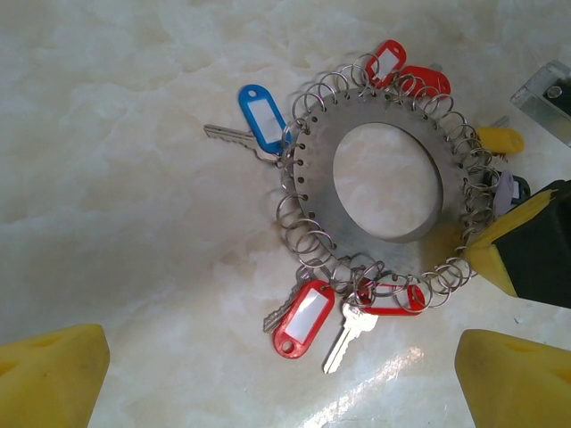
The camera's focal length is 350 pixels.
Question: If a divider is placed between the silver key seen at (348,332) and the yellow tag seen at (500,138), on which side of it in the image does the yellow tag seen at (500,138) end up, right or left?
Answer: Right

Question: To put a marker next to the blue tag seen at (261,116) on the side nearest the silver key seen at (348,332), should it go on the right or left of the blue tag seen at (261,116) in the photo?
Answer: Right

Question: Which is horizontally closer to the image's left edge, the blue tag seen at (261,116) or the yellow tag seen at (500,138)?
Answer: The blue tag

